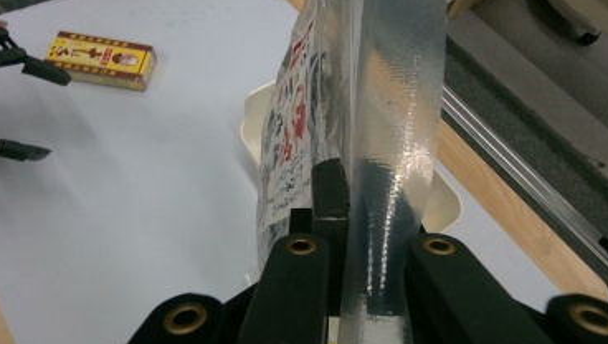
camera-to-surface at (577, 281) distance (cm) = 44.9
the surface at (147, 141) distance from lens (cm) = 44.6
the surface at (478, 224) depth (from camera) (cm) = 44.6
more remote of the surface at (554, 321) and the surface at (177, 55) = surface at (177, 55)
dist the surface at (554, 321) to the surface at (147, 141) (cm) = 45.7
